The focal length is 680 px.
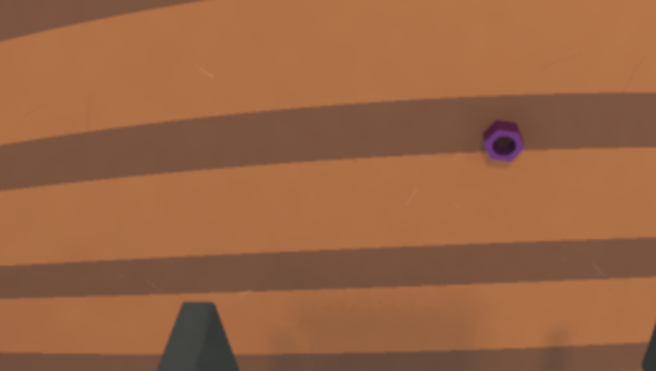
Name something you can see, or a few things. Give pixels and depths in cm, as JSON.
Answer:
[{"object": "nut", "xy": [505, 150], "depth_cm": 18.0}]

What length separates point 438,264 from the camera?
213 mm

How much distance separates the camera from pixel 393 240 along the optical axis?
20.9cm

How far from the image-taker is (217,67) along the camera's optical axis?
7.09 inches

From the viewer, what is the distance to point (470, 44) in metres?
0.166

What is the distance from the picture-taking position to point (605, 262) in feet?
0.665

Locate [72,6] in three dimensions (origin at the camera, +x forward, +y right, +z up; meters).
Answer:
(0.173, -0.069, 0.049)

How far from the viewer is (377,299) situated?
227mm

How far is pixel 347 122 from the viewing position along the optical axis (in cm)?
18.5

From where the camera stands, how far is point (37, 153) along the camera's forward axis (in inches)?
8.13

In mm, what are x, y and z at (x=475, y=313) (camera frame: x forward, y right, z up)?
(225, 50, -43)
